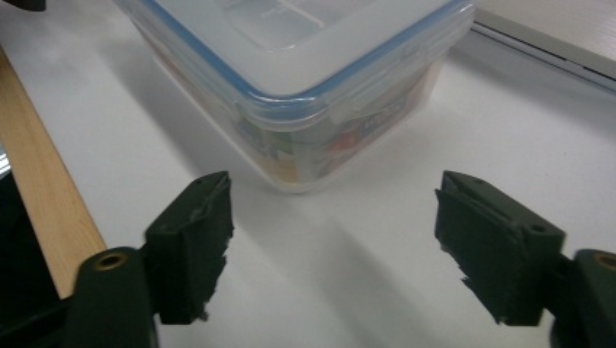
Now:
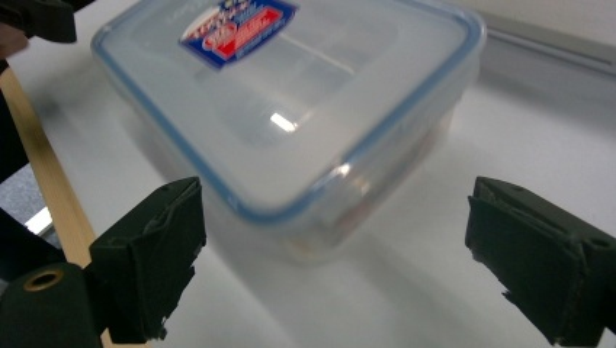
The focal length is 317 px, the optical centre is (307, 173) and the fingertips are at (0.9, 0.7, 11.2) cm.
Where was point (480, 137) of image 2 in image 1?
[458, 105]
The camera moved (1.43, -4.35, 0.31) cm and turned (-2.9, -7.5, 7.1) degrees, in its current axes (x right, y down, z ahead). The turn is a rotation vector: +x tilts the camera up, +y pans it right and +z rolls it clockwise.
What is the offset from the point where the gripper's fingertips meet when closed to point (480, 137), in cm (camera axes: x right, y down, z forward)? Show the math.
Same point in image 1: (458, 105)
Lens distortion: small
Without the rotation = (458, 105) rotated by (2.9, 7.5, -7.1) degrees = (503, 60)
Disparity in y = 60 − 137 = -77 px
Pixels from centre = 60 − 173 = -113 px
Depth = (focal length × move down − pixels from centre × move ahead) / disparity = (317 × (-4.35) − (-113) × 0.31) / (-77) = (-1378.95 − (-35.03)) / (-77) = -1343.92 / (-77) = 17.5 cm
Right of the camera = (x − centre x) × depth / focal length = (480 − 307) × 17.5 / 317 = 9.6 cm
Down from the camera = (y − centre y) × depth / focal length = (137 − 173) × 17.5 / 317 = -2.0 cm
Offset = (right, down, depth) − fingertips = (9.6, -2.0, 17.5) − (0.9, 0.7, 11.2) = (8.7, -2.7, 6.3) cm
Would the fingertips close on that exact spot? no
